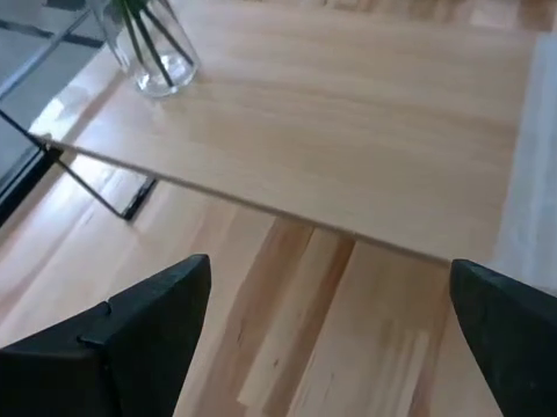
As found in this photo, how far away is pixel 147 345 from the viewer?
71mm

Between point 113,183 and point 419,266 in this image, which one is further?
point 113,183

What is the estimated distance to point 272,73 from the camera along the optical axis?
0.289m

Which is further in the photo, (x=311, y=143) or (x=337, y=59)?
(x=337, y=59)

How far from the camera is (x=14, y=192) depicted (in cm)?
47.4

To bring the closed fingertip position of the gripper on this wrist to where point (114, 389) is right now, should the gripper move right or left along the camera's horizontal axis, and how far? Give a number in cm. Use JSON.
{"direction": "left", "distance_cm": 4.3}

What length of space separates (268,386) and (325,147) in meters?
0.204

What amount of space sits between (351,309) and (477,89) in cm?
20.3

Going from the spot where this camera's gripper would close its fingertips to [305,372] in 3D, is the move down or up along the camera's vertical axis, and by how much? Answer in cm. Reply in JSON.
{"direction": "down", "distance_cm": 11.7}

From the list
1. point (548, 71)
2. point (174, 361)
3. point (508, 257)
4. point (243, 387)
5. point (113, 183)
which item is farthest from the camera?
point (113, 183)

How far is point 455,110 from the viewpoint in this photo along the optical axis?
0.238m

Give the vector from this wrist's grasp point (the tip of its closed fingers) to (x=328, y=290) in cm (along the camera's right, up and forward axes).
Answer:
(3.0, -5.5, 23.4)

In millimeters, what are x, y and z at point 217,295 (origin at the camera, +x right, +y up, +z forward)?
(-58, -84, 363)

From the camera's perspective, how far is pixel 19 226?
461 mm

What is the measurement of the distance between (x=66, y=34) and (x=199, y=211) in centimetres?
19.8

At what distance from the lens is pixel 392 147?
0.234 metres

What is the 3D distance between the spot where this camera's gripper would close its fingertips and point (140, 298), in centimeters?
5.5

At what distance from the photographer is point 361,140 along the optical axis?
0.242m

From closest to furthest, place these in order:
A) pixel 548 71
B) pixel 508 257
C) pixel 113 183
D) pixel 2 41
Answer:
pixel 508 257 < pixel 548 71 < pixel 113 183 < pixel 2 41

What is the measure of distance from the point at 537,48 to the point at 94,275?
44.5 centimetres

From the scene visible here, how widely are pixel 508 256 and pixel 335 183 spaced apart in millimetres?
103

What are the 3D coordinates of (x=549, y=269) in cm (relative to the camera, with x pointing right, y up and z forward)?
(13.5, -3.0, 17.8)

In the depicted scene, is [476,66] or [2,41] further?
[2,41]

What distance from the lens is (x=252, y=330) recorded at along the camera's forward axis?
339 millimetres

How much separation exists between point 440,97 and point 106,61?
28.3 cm

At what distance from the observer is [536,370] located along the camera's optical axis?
7.2 centimetres

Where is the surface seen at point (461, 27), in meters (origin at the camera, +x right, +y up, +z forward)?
(0.139, 0.138, 0.276)
